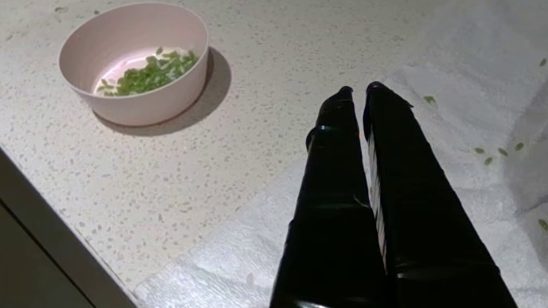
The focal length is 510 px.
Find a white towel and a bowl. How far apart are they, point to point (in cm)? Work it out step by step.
White towel: pixel (532, 22), depth ≈ 48.3 cm
Bowl: pixel (111, 44), depth ≈ 45.4 cm
Gap in the image plane ≈ 38.9 cm
Depth gap = 48.3 − 45.4 = 2.9 cm
Straight-line distance = √(gap in the image plane² + depth gap²) = √(38.9² + 2.9²) = 39.0 cm
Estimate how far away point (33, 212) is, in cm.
64.1
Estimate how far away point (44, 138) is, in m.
0.411
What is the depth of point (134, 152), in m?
0.400
